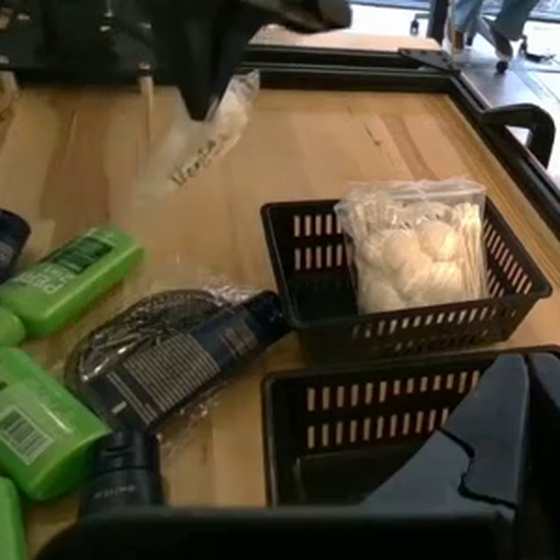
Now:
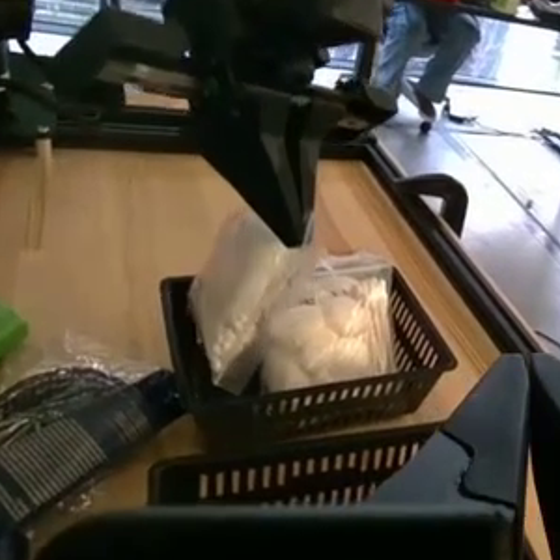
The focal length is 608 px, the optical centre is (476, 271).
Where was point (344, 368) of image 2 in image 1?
[439, 292]
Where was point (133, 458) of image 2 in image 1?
[245, 371]
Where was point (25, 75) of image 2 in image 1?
[125, 14]
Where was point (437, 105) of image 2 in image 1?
[514, 43]
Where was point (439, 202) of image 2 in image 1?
[525, 132]
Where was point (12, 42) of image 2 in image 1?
out of view
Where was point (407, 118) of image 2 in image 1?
[484, 58]
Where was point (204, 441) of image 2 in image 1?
[308, 358]
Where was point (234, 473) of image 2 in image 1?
[338, 388]
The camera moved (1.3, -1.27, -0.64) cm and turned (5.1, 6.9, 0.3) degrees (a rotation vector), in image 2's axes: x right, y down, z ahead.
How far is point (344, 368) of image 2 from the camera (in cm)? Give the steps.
In image 1: (439, 292)
Lens distortion: small
Corrected for the turn = (439, 292) rotated by (-5.1, -6.9, -0.3) degrees = (364, 348)
Shift in x = 364 - 344 = 20 px
Pixels from centre = 364 - 476 = -112 px
Depth = (focal length * move right - pixels from centre * move ahead) / shift = (608 * 1.3 - (-112) * (-0.64)) / 20 = (790.4 - 71.68) / 20 = 718.72 / 20 = 35.9 cm
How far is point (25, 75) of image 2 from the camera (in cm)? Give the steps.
In image 1: (125, 14)
Lens distortion: too large to triangulate
Estimated depth ≈ 55.4 cm
